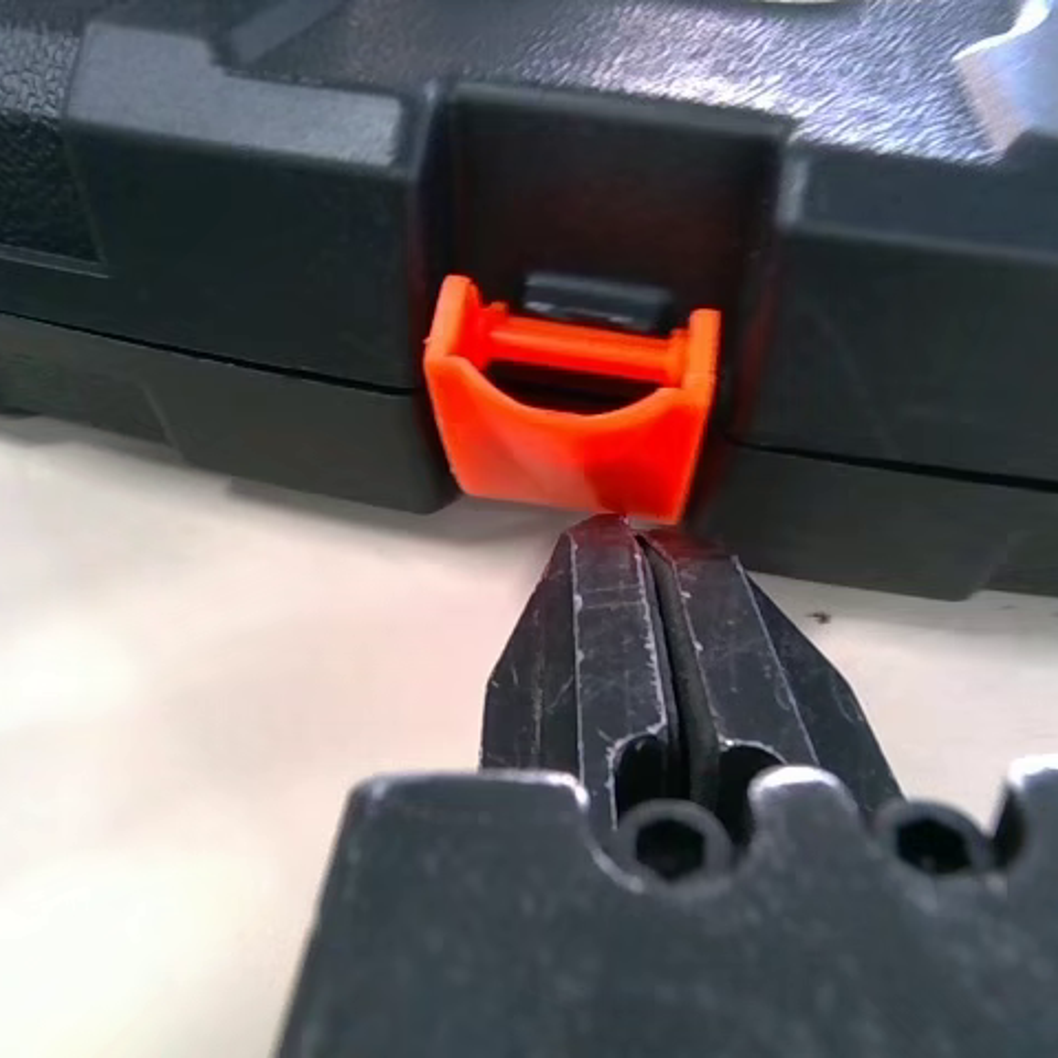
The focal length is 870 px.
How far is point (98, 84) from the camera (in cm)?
8.5
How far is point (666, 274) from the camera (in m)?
0.089
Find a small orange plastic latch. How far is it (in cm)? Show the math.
Location: (574, 422)
Endpoints: (426, 382), (708, 419)
Span in pixels = sqrt((708 - 426)^2 + (419 - 382)^2) = 284 px
True span: about 2.9 cm
Depth = focal length * true span / span in pixels = 870 * 2.9 / 284 = 8.9 cm
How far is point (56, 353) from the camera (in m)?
0.114
